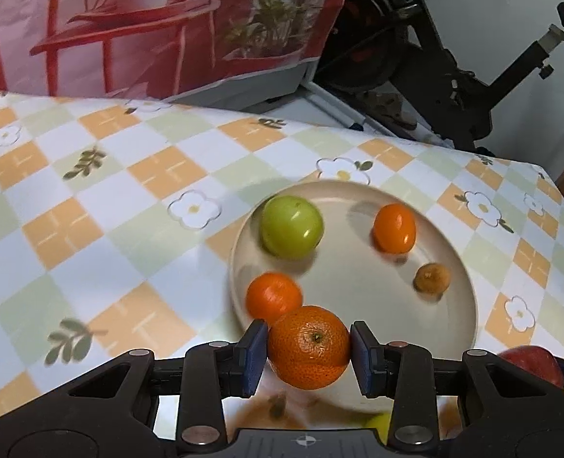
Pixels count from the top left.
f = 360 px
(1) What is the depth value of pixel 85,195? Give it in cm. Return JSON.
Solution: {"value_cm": 28.1}
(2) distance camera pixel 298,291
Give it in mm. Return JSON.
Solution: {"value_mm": 235}
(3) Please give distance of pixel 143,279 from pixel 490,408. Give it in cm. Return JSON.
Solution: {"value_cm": 23.6}
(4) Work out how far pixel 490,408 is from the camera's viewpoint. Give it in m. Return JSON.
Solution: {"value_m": 0.061}
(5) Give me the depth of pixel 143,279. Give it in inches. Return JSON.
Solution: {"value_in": 9.7}
